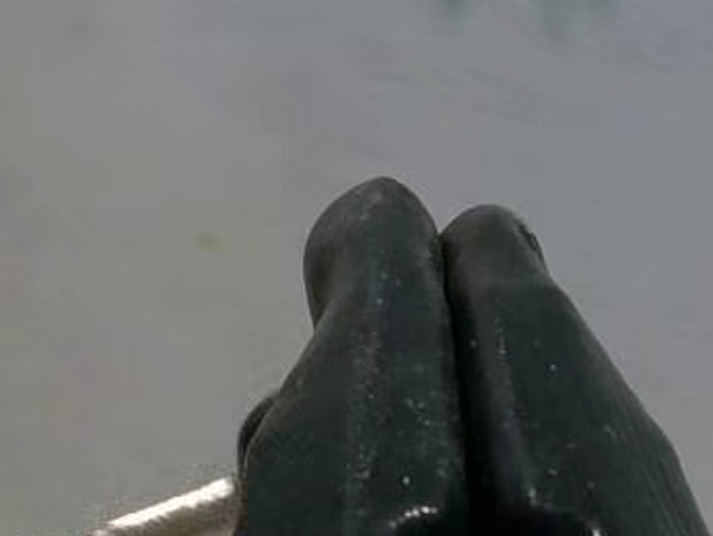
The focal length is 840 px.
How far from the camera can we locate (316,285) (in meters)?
0.088

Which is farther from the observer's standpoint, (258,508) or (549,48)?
(549,48)

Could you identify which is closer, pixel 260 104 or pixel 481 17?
pixel 481 17

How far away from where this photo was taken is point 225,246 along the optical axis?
467mm

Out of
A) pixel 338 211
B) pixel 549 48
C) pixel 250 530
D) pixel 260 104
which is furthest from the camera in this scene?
pixel 260 104

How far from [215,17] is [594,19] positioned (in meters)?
0.191

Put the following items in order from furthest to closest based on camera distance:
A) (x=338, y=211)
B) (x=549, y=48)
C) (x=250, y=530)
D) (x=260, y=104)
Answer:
1. (x=260, y=104)
2. (x=549, y=48)
3. (x=338, y=211)
4. (x=250, y=530)

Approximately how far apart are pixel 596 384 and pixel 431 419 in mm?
14

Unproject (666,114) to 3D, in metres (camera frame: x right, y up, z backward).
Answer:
(0.120, 0.060, -0.317)

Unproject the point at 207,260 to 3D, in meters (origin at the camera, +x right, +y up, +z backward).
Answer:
(-0.085, 0.005, -0.479)

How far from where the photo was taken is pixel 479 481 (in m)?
0.062

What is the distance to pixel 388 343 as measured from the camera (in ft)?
0.222

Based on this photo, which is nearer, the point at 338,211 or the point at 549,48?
the point at 338,211

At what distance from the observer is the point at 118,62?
45.8 cm

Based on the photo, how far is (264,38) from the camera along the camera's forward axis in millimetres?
403

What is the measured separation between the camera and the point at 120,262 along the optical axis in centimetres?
51.9

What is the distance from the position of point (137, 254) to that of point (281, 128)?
0.476 feet

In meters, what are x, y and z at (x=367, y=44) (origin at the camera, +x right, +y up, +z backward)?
(0.005, 0.102, -0.375)

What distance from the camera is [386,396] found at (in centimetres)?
6.3

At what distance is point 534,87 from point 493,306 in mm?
286

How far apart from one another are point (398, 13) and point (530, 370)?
31.9cm

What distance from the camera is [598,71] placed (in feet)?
1.065
